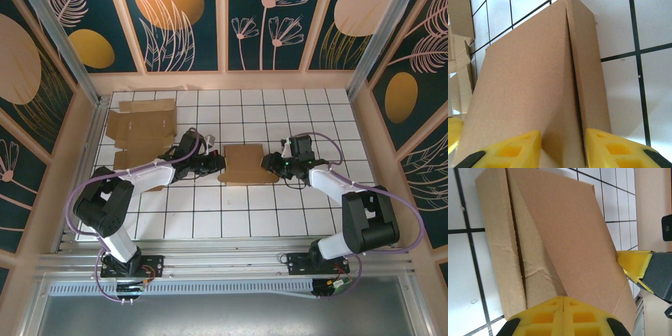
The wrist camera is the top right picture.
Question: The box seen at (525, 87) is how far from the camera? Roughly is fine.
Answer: 12 cm

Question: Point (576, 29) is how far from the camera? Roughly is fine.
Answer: 11 cm

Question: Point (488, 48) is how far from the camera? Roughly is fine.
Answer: 19 cm

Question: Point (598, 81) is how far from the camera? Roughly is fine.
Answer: 13 cm

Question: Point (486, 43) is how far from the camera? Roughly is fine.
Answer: 33 cm

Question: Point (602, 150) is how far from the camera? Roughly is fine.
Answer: 6 cm

